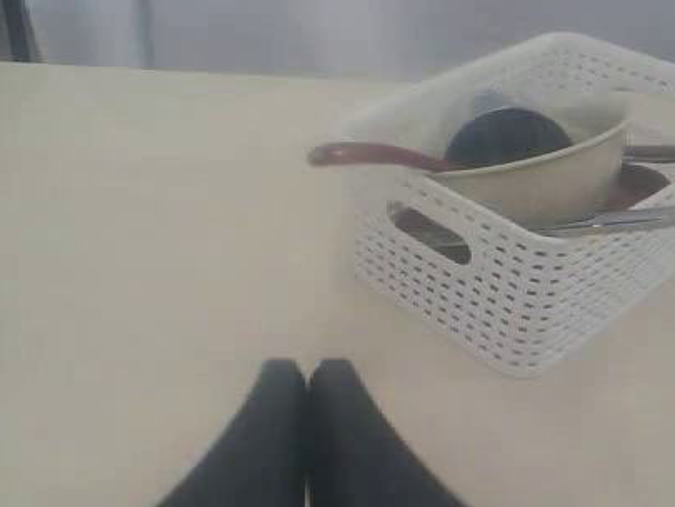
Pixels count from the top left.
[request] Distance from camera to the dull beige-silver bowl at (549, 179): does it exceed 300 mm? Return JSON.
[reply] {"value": true}
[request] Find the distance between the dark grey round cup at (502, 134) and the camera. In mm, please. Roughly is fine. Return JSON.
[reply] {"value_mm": 406}
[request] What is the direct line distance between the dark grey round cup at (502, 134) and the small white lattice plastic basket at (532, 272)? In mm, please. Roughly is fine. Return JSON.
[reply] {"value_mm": 82}
